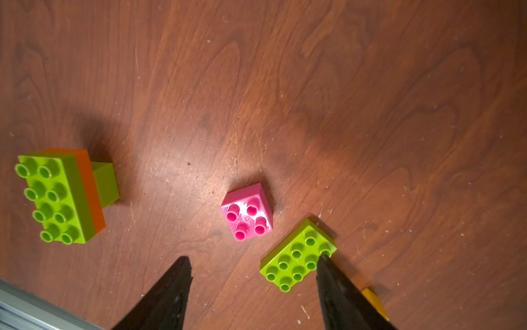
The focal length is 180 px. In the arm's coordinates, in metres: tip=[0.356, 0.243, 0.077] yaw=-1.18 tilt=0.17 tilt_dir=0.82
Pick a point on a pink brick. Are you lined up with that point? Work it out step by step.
Pink brick: at (246, 209)
Where the gripper would land: (261, 217)
Offset right in the image ≈ -0.011 m
Offset up in the image ≈ 0.004 m
Image right, in the arm's axes = (cos(yaw), sin(yaw)) = (cos(-1.18), sin(-1.18)) = (0.381, -0.925)
Image up, in the arm's axes = (-sin(yaw), cos(yaw)) = (0.925, 0.381)
Move = offset right × image right + offset up × image up = -0.011 × (0.381, -0.925) + 0.004 × (0.925, 0.381) = (0.000, 0.012) m
Goal = tip + move = (0.356, 0.243) + (0.000, 0.012) = (0.356, 0.255) m
Length of the move = √(0.000² + 0.012²) = 0.012 m
Lined up (within 0.02 m)? 0.012 < 0.02, so yes
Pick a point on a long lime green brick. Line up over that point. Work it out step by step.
Long lime green brick: at (291, 260)
Where the gripper would land: (261, 217)
Offset right in the image ≈ 0.027 m
Offset up in the image ≈ -0.046 m
Image right, in the arm's axes = (cos(yaw), sin(yaw)) = (cos(-1.18), sin(-1.18)) = (0.381, -0.925)
Image up, in the arm's axes = (-sin(yaw), cos(yaw)) = (0.925, 0.381)
Move = offset right × image right + offset up × image up = 0.027 × (0.381, -0.925) + (-0.046) × (0.925, 0.381) = (-0.032, -0.043) m
Goal = tip + move = (0.356, 0.243) + (-0.032, -0.043) = (0.324, 0.200) m
Length of the move = √((-0.032)² + (-0.043)²) = 0.054 m
Lined up before moving (within 0.02 m)? 0.054 ≥ 0.02, so no
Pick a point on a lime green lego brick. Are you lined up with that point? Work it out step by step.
Lime green lego brick: at (103, 168)
Where the gripper would land: (261, 217)
Offset right in the image ≈ -0.131 m
Offset up in the image ≈ 0.025 m
Image right, in the arm's axes = (cos(yaw), sin(yaw)) = (cos(-1.18), sin(-1.18)) = (0.381, -0.925)
Image up, in the arm's axes = (-sin(yaw), cos(yaw)) = (0.925, 0.381)
Move = offset right × image right + offset up × image up = -0.131 × (0.381, -0.925) + 0.025 × (0.925, 0.381) = (-0.027, 0.131) m
Goal = tip + move = (0.356, 0.243) + (-0.027, 0.131) = (0.329, 0.374) m
Length of the move = √((-0.027)² + 0.131²) = 0.134 m
Lined up (within 0.02 m)? 0.134 ≥ 0.02, so no
